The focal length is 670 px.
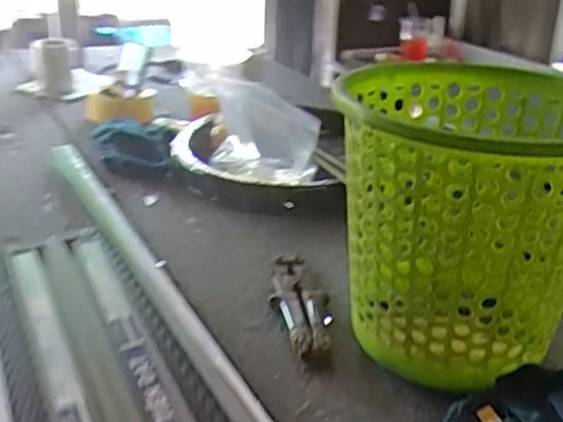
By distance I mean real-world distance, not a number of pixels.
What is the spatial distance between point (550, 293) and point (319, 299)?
0.791 ft

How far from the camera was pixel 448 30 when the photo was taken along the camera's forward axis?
2.301 meters

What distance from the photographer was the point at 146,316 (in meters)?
0.640

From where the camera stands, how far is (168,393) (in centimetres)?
54.4

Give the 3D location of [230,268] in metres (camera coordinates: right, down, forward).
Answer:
(-0.061, 0.069, 0.810)

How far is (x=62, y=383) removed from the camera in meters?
0.547

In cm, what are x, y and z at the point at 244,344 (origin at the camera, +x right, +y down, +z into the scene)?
(-3.6, 13.1, 66.0)

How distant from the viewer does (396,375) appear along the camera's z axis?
592 millimetres

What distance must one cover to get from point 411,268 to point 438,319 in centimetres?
4.9

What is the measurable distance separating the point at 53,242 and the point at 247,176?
306 mm

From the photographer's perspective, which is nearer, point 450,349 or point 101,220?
point 450,349

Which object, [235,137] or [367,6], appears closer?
[235,137]

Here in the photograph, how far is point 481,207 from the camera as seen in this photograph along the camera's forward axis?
0.466m

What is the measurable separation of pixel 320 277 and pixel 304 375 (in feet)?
0.594

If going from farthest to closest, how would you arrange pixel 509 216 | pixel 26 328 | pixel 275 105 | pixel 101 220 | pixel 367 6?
pixel 367 6 > pixel 275 105 > pixel 101 220 > pixel 26 328 > pixel 509 216

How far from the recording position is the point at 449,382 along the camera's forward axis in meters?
0.567

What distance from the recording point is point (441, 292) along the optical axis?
1.722ft

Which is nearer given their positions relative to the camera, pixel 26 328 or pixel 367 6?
pixel 26 328

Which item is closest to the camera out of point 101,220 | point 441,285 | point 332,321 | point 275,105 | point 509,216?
point 509,216

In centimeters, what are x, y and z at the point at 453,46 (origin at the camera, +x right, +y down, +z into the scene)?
(53.1, -50.8, 205.8)

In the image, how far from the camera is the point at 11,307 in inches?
24.61

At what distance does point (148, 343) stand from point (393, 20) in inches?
78.02

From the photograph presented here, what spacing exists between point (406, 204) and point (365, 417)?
0.183 meters
